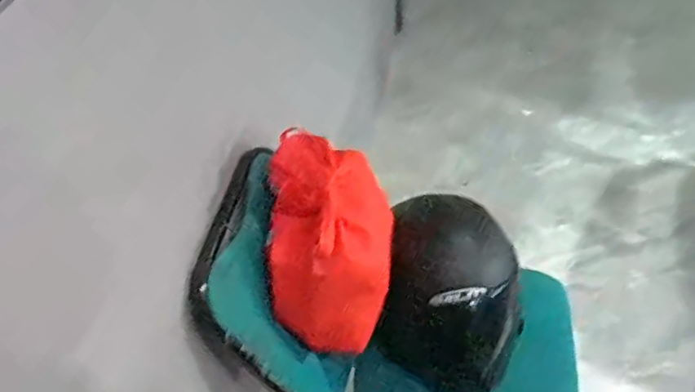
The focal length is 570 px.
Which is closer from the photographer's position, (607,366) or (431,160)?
(607,366)

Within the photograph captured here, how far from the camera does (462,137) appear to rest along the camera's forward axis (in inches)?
74.25

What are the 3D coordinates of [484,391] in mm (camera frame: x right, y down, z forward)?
(250, 357, 1036)

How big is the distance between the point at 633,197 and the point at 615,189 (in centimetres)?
5.7

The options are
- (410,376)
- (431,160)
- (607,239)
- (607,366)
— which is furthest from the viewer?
(431,160)

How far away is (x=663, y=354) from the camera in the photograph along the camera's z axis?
1475 millimetres

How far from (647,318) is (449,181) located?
712mm

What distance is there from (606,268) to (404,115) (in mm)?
770

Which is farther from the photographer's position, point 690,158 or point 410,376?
point 690,158

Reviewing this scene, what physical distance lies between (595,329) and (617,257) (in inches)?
10.94

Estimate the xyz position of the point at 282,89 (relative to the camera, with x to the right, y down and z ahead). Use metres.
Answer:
(-0.204, -0.335, 1.783)

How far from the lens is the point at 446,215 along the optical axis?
3.313 ft

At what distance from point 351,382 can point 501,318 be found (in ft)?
0.985

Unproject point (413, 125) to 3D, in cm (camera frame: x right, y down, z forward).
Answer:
(22.0, -23.3, 187.6)

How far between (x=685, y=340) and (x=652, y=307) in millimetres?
109

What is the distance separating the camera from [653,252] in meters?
1.710

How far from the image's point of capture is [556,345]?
1.066m

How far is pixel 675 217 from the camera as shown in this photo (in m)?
1.724

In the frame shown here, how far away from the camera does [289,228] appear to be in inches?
34.15

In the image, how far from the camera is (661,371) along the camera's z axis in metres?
1.456

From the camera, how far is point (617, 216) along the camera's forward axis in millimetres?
1732

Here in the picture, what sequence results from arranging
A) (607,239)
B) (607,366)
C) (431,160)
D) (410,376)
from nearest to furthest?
(410,376)
(607,366)
(607,239)
(431,160)

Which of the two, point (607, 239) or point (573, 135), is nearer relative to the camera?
point (607, 239)
